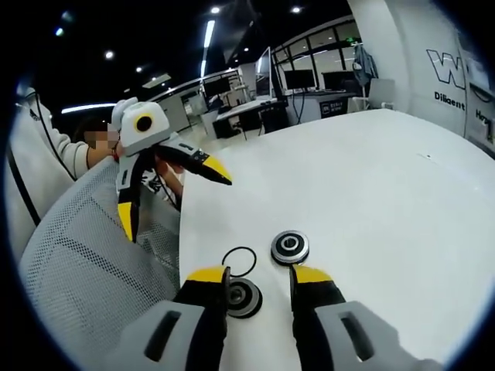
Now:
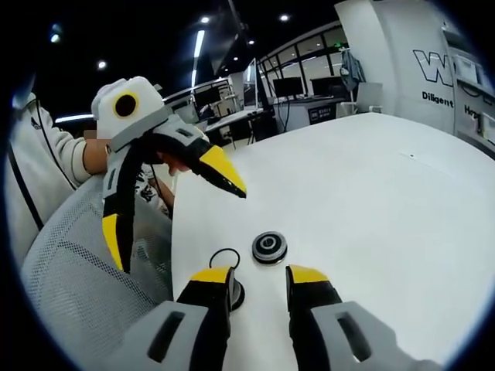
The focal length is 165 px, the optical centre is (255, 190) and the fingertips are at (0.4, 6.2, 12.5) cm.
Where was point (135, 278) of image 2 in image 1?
[138, 275]
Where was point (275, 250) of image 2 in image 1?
[297, 252]
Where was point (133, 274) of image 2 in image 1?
[137, 270]
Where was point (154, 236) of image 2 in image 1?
[161, 228]
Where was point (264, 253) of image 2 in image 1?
[284, 255]
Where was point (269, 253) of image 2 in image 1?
[290, 255]
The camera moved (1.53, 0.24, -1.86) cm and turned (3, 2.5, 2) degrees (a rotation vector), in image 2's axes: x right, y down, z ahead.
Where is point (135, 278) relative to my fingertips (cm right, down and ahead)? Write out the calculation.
Match in image 1: (138, 275)
Lens distortion: too large to triangulate
Depth: about 17.6 cm
Right of the camera: about -18.5 cm
Down from the camera: about 13.7 cm
From the fingertips = (right, down, depth) - fingertips = (-18.5, 13.7, 17.6) - (0.4, 6.2, 12.5) = (-18.9, 7.5, 5.1) cm
Between the fingers? no
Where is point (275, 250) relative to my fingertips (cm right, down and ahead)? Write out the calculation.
Match in image 1: (297, 252)
Lens distortion: too large to triangulate
Depth: about 17.6 cm
Right of the camera: about 2.3 cm
Down from the camera: about 6.9 cm
From the fingertips = (right, down, depth) - fingertips = (2.3, 6.9, 17.6) - (0.4, 6.2, 12.5) = (1.9, 0.7, 5.1) cm
Between the fingers? no
